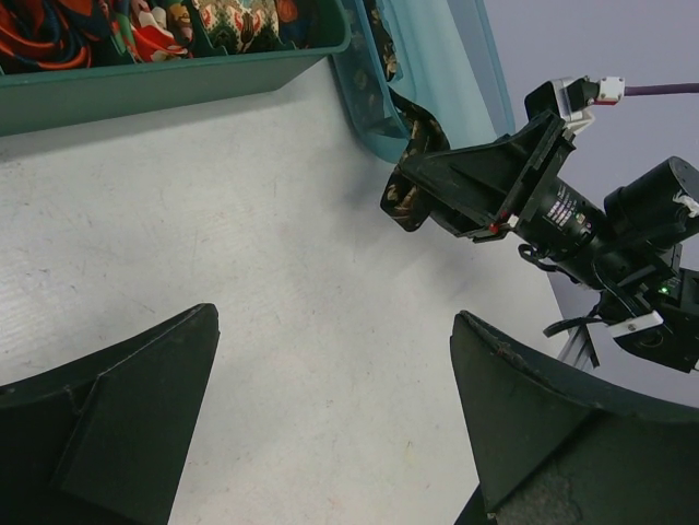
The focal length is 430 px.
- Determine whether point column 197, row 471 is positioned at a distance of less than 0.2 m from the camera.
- Nope
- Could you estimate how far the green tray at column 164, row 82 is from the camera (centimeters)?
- Maybe 24.8 cm.
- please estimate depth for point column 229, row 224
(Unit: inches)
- Its depth is about 12.9 in.
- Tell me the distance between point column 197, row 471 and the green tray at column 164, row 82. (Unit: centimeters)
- Approximately 24.3 cm.
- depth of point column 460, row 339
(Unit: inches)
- 5.3 in from the camera.
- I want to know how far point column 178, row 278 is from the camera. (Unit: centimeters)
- Around 29.4 cm.
